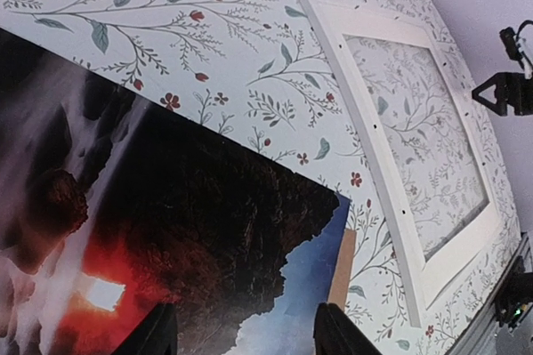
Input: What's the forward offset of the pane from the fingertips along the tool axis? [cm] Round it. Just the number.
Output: 29
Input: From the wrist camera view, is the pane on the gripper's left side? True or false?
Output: false
